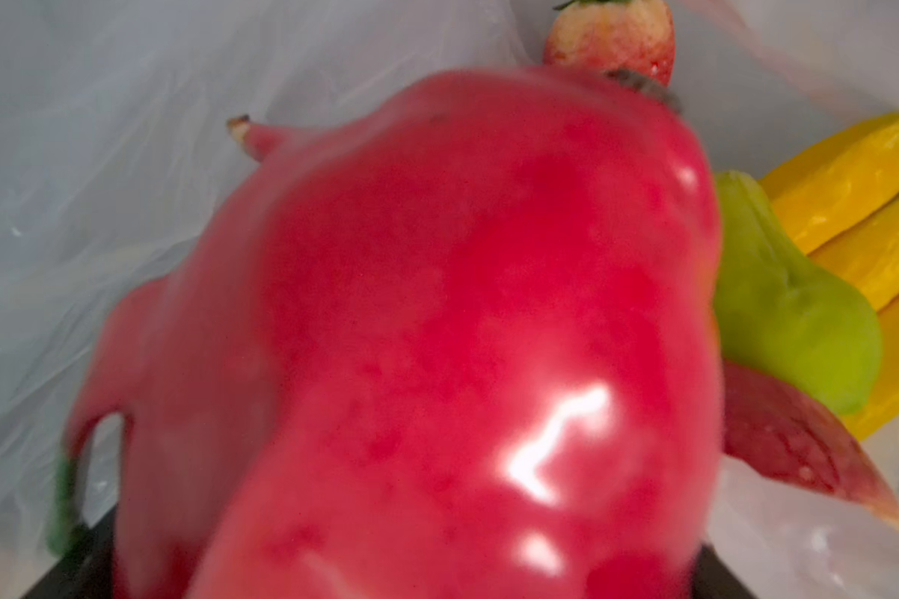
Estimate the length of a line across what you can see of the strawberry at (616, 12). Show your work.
True size ~ 4.8 cm
Opposite edges: (565, 3), (671, 22)
Apparent size = sqrt((671 - 565)**2 + (22 - 3)**2) = 108 px
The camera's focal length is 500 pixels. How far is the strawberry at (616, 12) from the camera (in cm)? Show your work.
Depth = focal length * true size / apparent size = 500 * 4.8 / 108 = 22.2 cm
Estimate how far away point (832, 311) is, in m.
0.163
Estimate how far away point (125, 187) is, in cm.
24.1
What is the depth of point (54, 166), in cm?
23.9
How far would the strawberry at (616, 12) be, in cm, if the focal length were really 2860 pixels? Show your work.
Depth = focal length * true size / apparent size = 2860 * 4.8 / 108 = 127.1 cm
